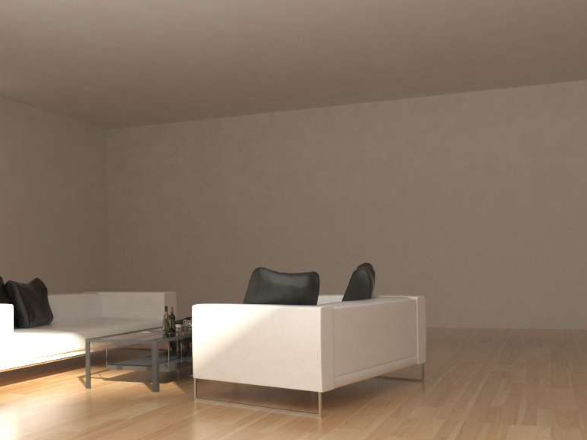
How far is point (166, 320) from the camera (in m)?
6.199
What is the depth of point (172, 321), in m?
6.310
